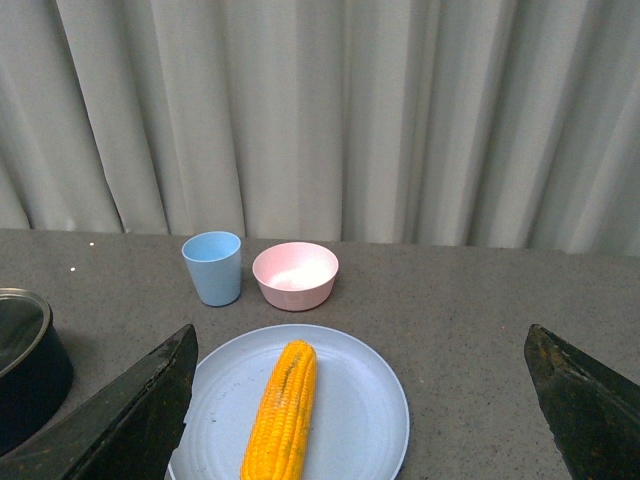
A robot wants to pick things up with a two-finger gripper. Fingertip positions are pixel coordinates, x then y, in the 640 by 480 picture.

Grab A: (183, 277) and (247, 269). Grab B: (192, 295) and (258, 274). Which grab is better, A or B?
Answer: A

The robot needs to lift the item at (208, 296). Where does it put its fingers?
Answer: [[186, 284], [249, 264]]

